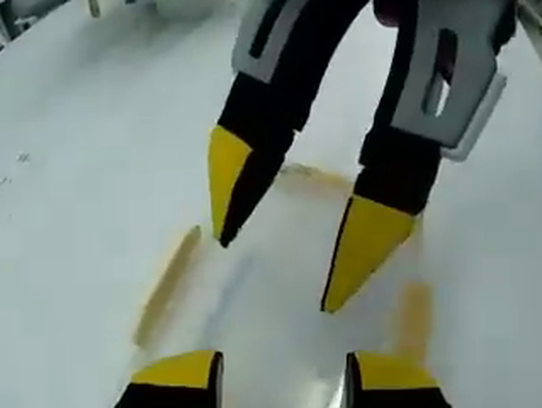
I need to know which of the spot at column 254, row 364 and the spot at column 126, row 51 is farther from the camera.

the spot at column 126, row 51

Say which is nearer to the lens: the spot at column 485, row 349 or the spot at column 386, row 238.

the spot at column 386, row 238

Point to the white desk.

column 4, row 259

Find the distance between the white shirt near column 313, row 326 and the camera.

not visible

